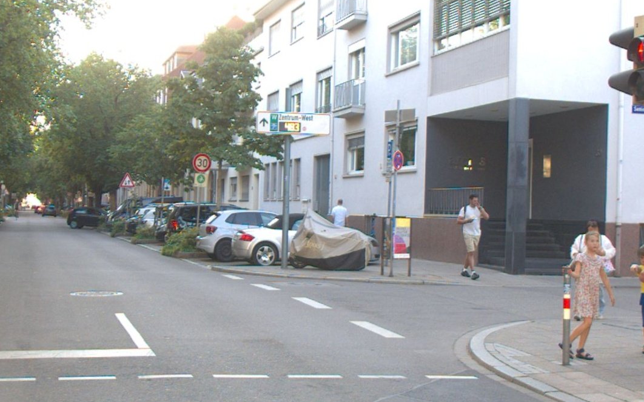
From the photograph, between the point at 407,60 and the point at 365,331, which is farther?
the point at 407,60

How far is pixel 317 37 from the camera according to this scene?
40336 mm

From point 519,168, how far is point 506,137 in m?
5.87

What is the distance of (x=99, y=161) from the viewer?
62.4 meters

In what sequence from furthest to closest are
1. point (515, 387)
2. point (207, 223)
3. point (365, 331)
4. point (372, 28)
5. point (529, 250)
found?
point (372, 28), point (207, 223), point (529, 250), point (365, 331), point (515, 387)

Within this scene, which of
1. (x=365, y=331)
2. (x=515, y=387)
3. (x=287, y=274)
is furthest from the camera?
(x=287, y=274)

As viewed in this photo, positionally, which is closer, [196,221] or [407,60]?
[407,60]

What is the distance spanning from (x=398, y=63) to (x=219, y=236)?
8794 millimetres

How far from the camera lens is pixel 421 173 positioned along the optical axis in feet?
95.7

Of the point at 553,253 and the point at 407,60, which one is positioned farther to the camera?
the point at 407,60

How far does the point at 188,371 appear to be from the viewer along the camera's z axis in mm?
8873

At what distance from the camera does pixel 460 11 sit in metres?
27.3

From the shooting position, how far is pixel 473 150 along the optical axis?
2925cm

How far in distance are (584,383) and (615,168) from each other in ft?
53.4

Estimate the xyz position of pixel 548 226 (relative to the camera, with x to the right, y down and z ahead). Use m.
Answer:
(6.14, 0.66, 26.96)

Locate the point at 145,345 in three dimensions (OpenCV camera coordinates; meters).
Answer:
(-1.90, 1.48, 10.42)

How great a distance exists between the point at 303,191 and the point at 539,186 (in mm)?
15647

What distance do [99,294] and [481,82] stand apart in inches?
533

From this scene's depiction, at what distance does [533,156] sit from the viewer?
1099 inches

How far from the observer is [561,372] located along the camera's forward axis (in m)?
9.52

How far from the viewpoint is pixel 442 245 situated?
2759cm

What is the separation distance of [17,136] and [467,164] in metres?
27.0

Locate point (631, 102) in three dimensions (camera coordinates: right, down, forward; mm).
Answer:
(2652, -805, 8559)
